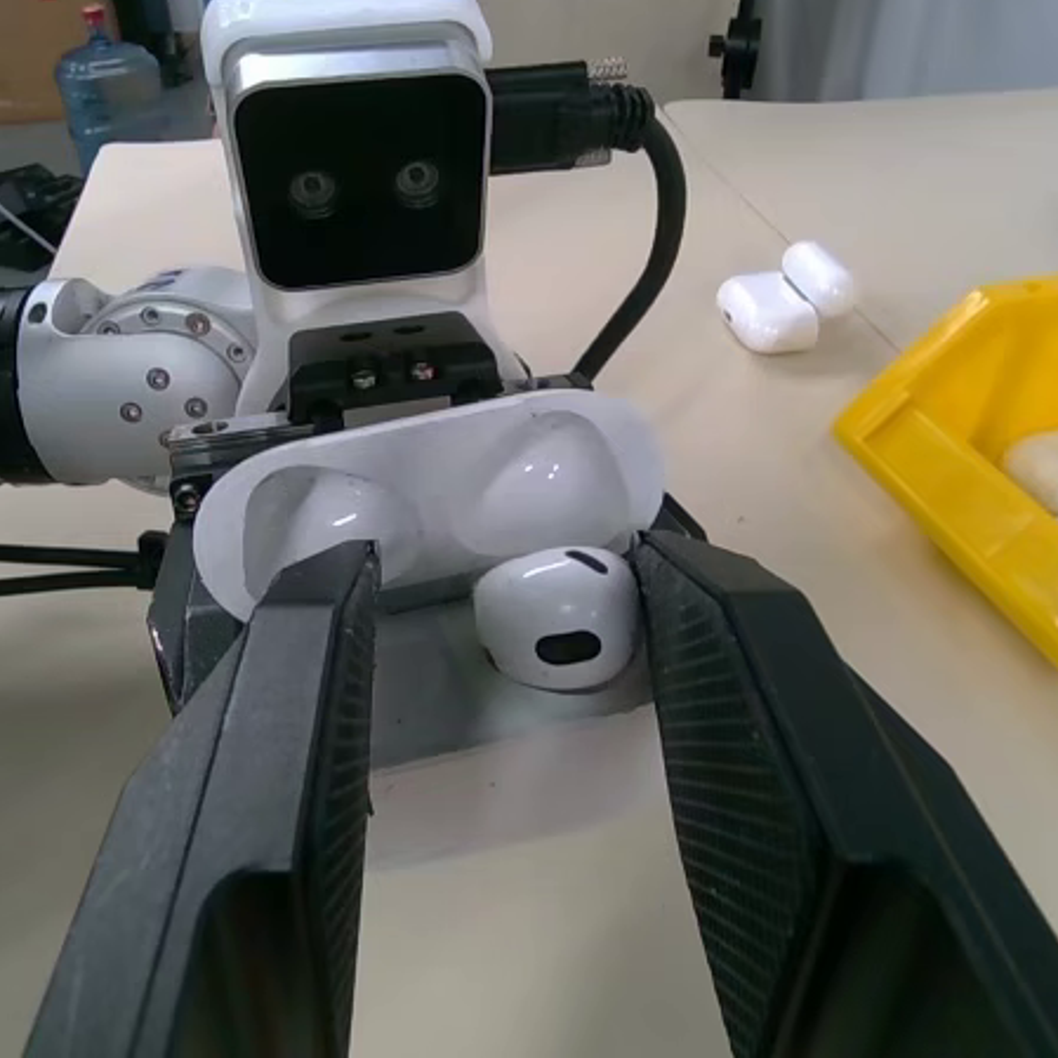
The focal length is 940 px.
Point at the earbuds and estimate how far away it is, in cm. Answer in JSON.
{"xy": [552, 618], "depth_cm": 9.9}
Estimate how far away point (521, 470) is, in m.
0.107
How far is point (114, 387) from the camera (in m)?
0.235
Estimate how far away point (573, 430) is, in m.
0.107
